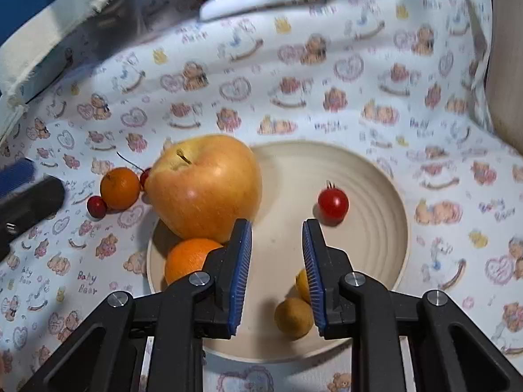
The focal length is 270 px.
1. With a depth crop keeping only points farther than some threshold, which of the yellow fruit near [293, 314] or the cherry tomato near [332, 200] could be kept while the other is removed?
The cherry tomato.
2. Of the statements the cherry tomato near [332, 200] is nearer or the yellow fruit near [293, 314] is nearer, regarding closeness to the lens, which one is an error?
The cherry tomato is nearer.
3. Were the photo printed and hung upside down on a wall, which of the cherry tomato near [332, 200] or the yellow fruit near [293, 314] would be seen nearer the ceiling?
The yellow fruit.
